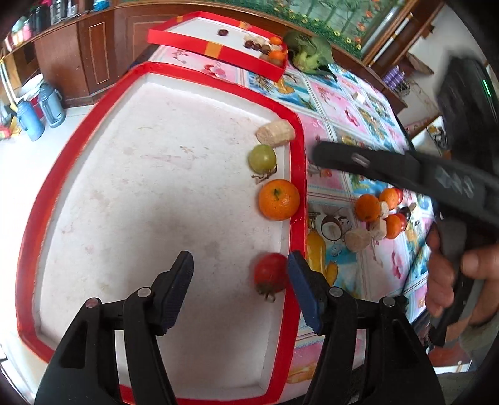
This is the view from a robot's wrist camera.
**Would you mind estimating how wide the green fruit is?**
2.7 centimetres

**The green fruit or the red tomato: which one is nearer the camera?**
the red tomato

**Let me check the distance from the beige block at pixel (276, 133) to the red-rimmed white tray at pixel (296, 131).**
3.6 centimetres

